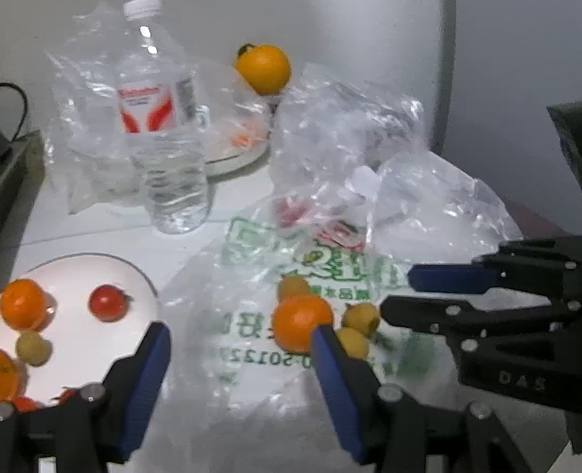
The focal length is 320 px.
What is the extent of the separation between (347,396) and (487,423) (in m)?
0.041

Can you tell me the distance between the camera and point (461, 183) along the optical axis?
10.92 inches

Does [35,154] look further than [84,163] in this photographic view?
Yes

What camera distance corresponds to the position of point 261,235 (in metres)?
0.275

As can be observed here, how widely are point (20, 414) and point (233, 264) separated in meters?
0.205

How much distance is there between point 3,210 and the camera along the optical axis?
308mm

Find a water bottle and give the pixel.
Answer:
[162,122]

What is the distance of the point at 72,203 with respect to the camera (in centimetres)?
33.9

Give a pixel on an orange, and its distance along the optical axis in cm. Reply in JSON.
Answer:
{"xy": [264, 67], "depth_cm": 47.5}

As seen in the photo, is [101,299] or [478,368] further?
[101,299]

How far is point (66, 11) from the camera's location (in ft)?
1.140

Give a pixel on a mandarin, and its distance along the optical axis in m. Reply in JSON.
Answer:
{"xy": [301, 324], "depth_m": 0.190}

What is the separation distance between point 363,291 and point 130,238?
0.233m

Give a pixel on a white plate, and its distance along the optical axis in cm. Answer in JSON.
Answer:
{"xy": [73, 326], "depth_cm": 20.2}

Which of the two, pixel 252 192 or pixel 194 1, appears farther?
pixel 194 1

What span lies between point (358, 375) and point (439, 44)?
3.052 ft

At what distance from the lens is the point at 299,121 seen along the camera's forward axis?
0.272m

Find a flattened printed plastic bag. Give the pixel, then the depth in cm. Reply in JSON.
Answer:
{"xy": [267, 384], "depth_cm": 18.8}

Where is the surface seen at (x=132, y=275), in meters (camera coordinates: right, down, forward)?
(-0.118, 0.029, 0.219)

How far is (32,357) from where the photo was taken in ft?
0.522

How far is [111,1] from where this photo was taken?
379 mm

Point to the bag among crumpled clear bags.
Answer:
(345,138)

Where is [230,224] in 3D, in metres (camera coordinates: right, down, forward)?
(-0.052, -0.010, 0.273)
